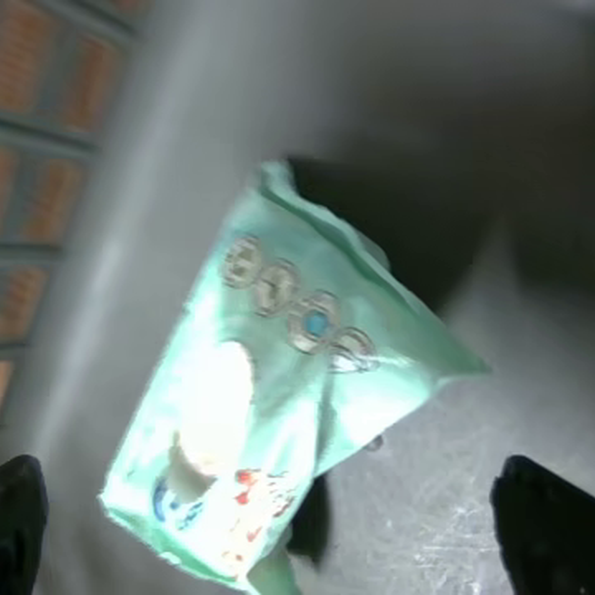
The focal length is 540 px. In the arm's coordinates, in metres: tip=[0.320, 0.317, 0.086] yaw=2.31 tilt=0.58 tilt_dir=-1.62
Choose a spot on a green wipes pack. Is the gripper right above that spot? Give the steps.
Green wipes pack: at (311, 354)
Where the gripper would land: (305, 448)
Offset right in the picture ≈ 0.000 m
Offset up in the picture ≈ 0.021 m
Picture right, in the arm's axes = (cos(yaw), sin(yaw)) = (cos(2.31), sin(2.31)) = (-0.674, 0.739)
Picture up, in the arm's axes = (-sin(yaw), cos(yaw)) = (-0.739, -0.674)
Move = offset right × picture right + offset up × picture up = 0.000 × (-0.674, 0.739) + 0.021 × (-0.739, -0.674) = (-0.016, -0.014) m
Goal = tip + move = (0.320, 0.317) + (-0.016, -0.014) = (0.304, 0.303) m
Length of the move = √((-0.016)² + (-0.014)²) = 0.021 m
Lined up (within 0.02 m)? 0.021 ≥ 0.02, so no
